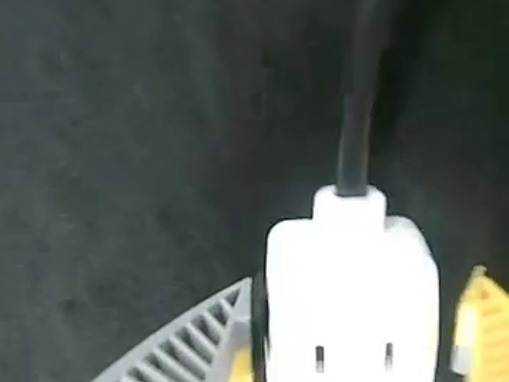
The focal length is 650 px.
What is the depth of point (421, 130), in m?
0.118
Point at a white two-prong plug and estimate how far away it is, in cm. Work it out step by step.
Location: (351, 271)
Endpoints: (269, 335), (437, 337)
Span in pixels = √((437 - 269)² + (337 - 335)²) = 168 px
Real span ≈ 3.0 cm
Depth = focal length × real span / span in pixels = 650 × 3.0 / 168 = 11.6 cm
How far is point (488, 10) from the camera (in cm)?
10.8
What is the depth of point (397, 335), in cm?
11.6
